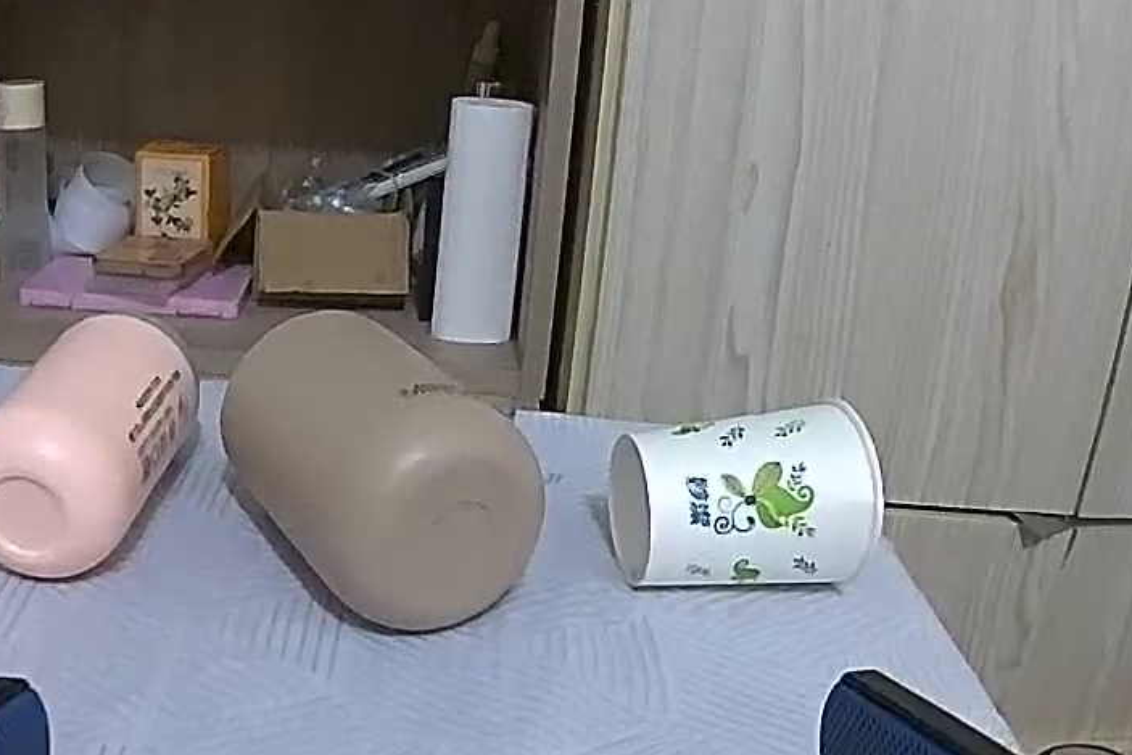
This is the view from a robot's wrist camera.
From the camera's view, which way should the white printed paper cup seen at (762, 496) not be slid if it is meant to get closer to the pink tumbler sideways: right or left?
right
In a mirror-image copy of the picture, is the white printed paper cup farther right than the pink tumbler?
no
